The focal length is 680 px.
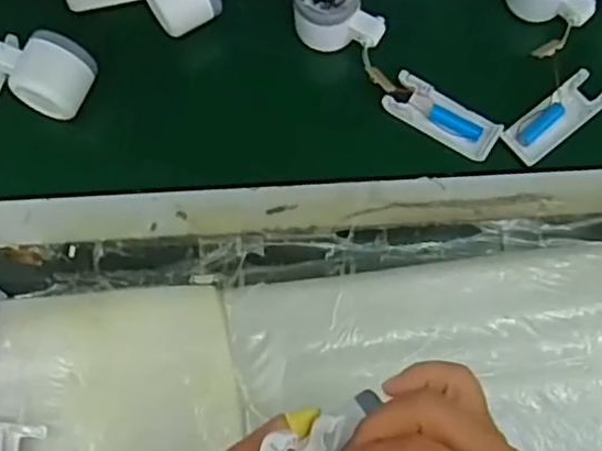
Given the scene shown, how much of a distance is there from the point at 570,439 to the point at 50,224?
470 mm

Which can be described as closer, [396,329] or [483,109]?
[396,329]

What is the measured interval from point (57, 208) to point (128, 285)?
9.5 cm

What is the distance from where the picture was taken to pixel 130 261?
58.7 centimetres

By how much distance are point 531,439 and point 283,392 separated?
0.204m

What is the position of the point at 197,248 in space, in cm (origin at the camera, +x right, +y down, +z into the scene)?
(-8.6, 2.1, 58.5)

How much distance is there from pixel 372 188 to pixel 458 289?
11.5cm

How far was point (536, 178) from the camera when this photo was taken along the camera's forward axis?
597 mm

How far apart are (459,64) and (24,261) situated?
423mm

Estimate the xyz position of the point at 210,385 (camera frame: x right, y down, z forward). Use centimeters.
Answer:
(-7.1, 13.0, 54.0)

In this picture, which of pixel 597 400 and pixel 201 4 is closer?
pixel 597 400

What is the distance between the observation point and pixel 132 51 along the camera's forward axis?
65.1 cm

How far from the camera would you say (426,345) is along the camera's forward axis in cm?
55.0

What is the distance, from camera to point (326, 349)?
55.2 centimetres

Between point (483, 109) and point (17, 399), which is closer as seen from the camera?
point (17, 399)

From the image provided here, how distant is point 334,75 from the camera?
0.648 meters

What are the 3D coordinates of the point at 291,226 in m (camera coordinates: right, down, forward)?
(-0.007, 0.002, 0.593)

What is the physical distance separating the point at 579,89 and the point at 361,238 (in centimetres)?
24.5

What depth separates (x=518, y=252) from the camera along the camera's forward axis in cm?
57.4

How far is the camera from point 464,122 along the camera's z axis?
605 millimetres

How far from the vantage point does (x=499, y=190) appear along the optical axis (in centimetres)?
59.4
